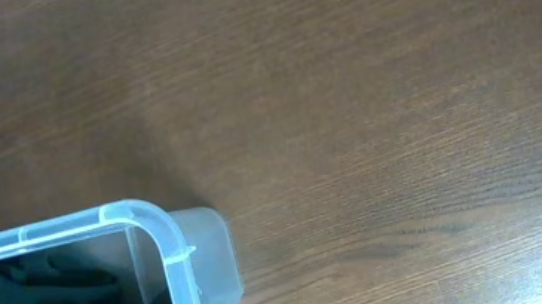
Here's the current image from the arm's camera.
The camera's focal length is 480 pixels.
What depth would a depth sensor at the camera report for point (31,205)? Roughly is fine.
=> Approximately 40cm
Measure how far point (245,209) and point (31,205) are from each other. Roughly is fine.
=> Approximately 17cm
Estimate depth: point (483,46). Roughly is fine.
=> Approximately 33cm
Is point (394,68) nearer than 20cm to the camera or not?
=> No
